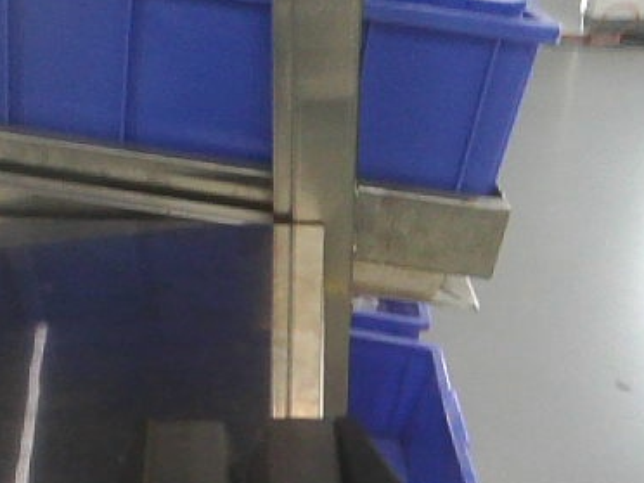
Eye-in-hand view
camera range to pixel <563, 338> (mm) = 1899
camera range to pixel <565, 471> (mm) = 1510
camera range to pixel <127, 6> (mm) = 674
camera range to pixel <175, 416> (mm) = 437
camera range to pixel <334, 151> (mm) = 646
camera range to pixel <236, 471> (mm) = 105
